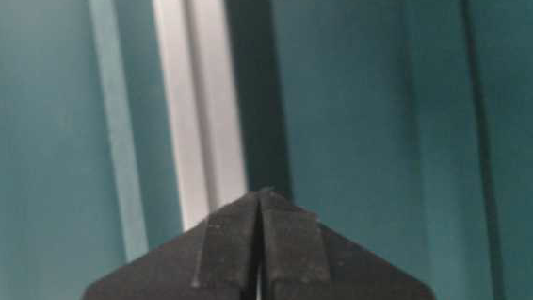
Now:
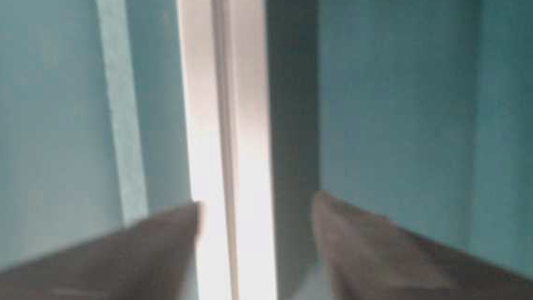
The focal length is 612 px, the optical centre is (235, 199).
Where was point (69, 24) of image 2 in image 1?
[79, 99]
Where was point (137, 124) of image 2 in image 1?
[136, 177]
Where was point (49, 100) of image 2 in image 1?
[63, 162]
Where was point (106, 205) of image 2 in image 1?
[112, 250]
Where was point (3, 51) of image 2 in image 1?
[25, 125]
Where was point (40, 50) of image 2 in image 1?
[55, 122]
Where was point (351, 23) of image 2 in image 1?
[308, 84]
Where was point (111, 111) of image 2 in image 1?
[115, 168]
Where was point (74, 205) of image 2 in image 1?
[84, 252]
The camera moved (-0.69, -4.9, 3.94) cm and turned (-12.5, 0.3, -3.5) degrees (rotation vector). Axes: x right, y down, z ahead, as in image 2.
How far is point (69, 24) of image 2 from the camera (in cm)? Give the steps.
Match in image 1: (79, 99)
Lens distortion: small
With the camera's turn undone = (79, 99) rotated by (12.5, -0.3, 3.5) degrees = (76, -56)
Parallax in y = -56 − 24 = -80 px
Pixels from centre = -56 − 199 = -255 px
Depth = (focal length × move down − pixels from centre × move ahead) / parallax = (612 × (-4.9) − (-255) × 3.94) / (-80) = (-2998.8 − (-1004.7)) / (-80) = -1994.1 / (-80) = 24.9 cm
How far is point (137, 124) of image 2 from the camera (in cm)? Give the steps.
Match in image 1: (136, 177)
Lens distortion: small
With the camera's turn undone = (136, 177) rotated by (12.5, -0.3, 3.5) degrees = (135, 34)
Parallax in y = 34 − 124 = -90 px
Pixels from centre = 34 − 199 = -165 px
Depth = (focal length × move down − pixels from centre × move ahead) / parallax = (612 × (-4.9) − (-165) × 3.94) / (-90) = (-2998.8 − (-650.1)) / (-90) = -2348.7 / (-90) = 26.1 cm
